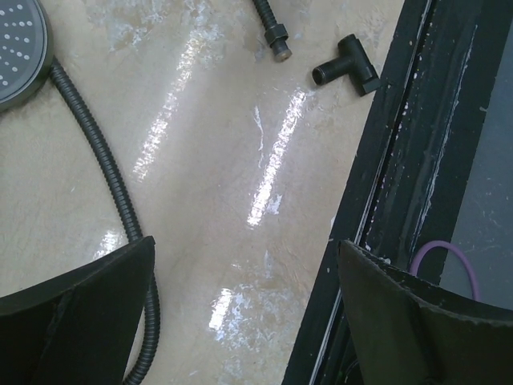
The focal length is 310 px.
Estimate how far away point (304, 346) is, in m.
0.327
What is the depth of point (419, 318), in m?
0.072
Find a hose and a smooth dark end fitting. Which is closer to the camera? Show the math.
Hose: pixel (59, 76), depth ~ 26.3 cm
Smooth dark end fitting: pixel (353, 62), depth ~ 33.1 cm
Comparison: 26.3 < 33.1
Closer to the camera: hose
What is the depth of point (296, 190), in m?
0.329
